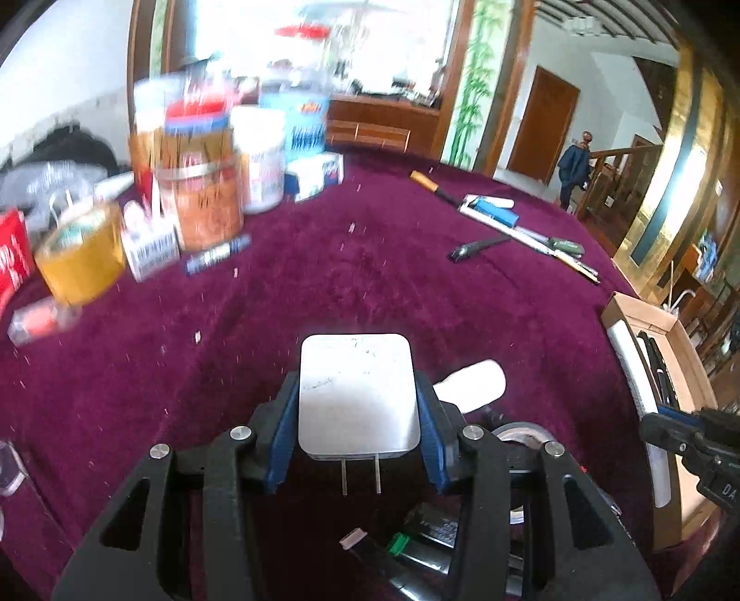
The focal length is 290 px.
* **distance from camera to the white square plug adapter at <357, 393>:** 10.2 cm
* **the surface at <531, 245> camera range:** 34.4 cm
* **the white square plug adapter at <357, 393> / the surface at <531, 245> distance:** 36.6 cm
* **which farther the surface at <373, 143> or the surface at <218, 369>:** the surface at <373, 143>
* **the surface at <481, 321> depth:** 22.1 cm
